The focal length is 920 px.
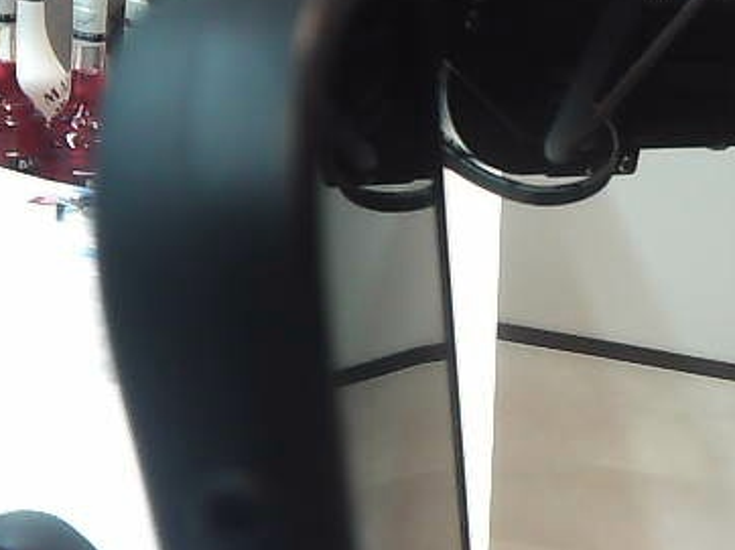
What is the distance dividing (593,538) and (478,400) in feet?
3.697

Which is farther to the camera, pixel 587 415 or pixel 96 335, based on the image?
pixel 587 415

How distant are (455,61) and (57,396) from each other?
2.084 feet

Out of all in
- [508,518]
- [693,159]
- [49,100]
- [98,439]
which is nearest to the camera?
[98,439]

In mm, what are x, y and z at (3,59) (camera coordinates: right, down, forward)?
(-357, -214, 972)

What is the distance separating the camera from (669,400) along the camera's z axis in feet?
7.827

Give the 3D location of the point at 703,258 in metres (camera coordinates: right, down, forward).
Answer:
(0.896, -0.042, 2.376)

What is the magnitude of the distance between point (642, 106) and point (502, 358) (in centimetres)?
225.9

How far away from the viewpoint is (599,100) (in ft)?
0.828

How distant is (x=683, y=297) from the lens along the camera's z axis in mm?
2436

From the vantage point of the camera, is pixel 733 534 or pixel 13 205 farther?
pixel 733 534

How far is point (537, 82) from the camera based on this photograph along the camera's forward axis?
24.6 cm

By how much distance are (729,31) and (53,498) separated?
22.76 inches

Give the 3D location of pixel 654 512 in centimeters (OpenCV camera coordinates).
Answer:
(62.0, 51.7, 195.3)

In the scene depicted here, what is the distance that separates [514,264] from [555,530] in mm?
833

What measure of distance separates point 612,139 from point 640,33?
31 millimetres

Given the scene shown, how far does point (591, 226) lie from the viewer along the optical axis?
2.411 metres

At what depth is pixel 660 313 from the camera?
2471mm

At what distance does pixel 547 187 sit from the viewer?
0.842 ft

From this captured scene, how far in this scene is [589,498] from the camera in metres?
1.975

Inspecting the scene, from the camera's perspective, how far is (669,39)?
0.255m

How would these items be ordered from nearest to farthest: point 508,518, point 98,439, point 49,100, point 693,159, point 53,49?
point 98,439 → point 49,100 → point 53,49 → point 508,518 → point 693,159

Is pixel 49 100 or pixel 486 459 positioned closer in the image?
pixel 486 459
